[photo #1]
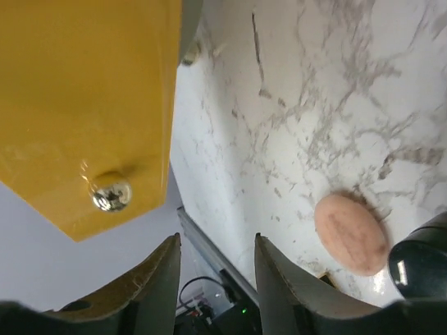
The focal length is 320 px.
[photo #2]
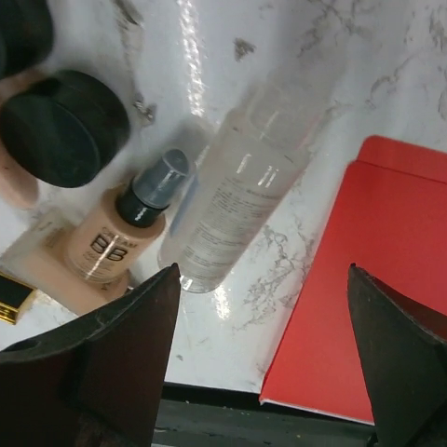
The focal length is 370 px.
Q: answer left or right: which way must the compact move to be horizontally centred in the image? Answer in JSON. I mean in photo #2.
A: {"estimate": "right"}
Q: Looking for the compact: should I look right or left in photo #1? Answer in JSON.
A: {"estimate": "right"}
